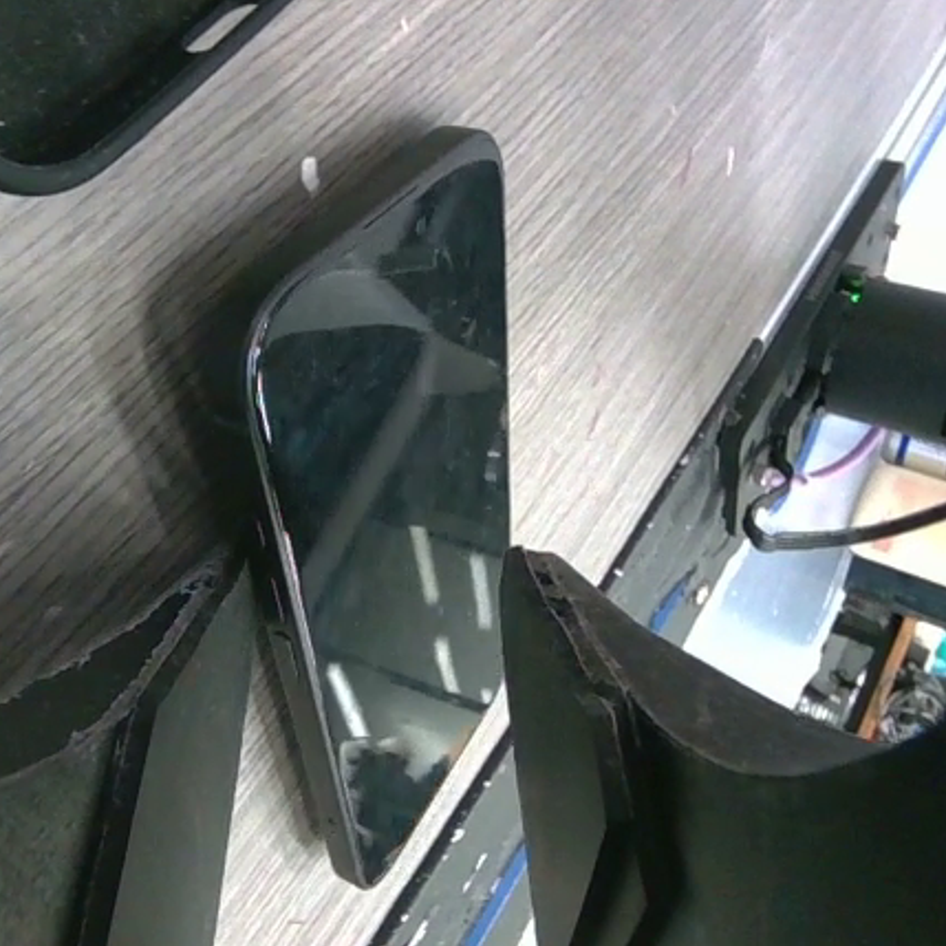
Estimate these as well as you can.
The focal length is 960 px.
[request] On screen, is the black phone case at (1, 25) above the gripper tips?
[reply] Yes.
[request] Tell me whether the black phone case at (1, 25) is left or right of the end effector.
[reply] Left.
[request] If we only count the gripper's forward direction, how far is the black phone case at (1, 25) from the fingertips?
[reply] 0.009 metres.
